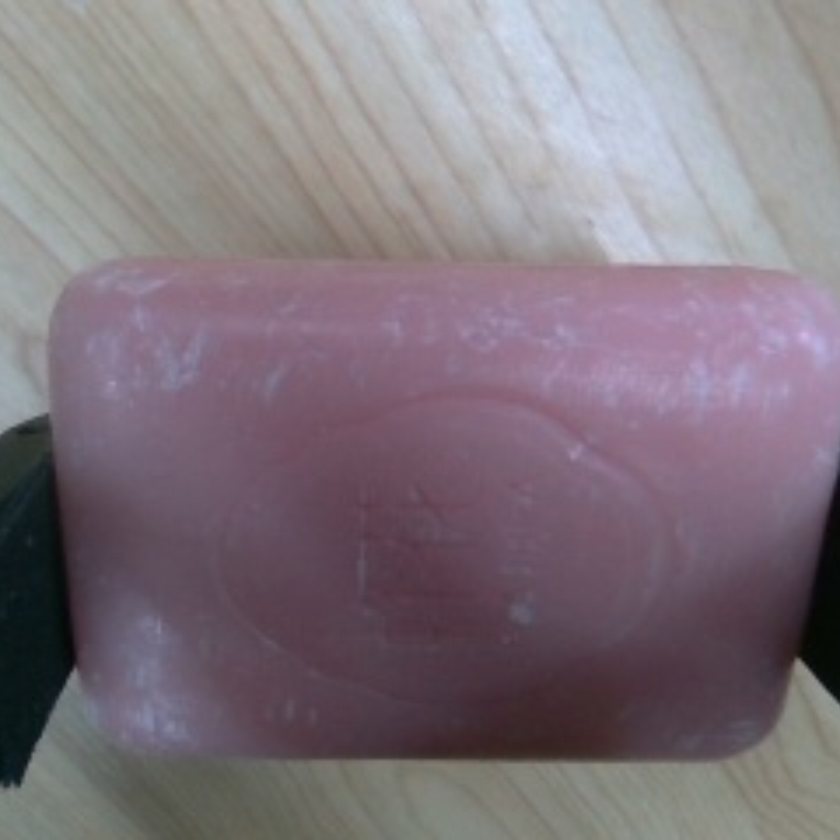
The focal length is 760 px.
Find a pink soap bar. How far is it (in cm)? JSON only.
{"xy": [446, 481], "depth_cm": 6.7}
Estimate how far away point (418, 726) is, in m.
0.073
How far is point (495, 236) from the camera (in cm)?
10.9
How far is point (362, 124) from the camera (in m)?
0.106
